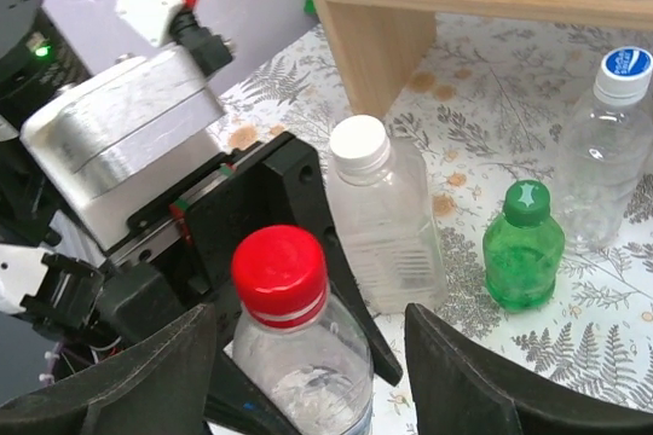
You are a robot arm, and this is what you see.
Q: If the aim is to nudge the small green bottle @ (x=524, y=243) so it ends up nearer the white cap @ (x=623, y=79), should the gripper contact the small green bottle @ (x=524, y=243) on its left or right side from the camera's perspective?
A: left
Q: Approaching the white cap @ (x=623, y=79) to sweep it over to the small green bottle @ (x=524, y=243): come at it from the right or left, in camera terms?
A: right
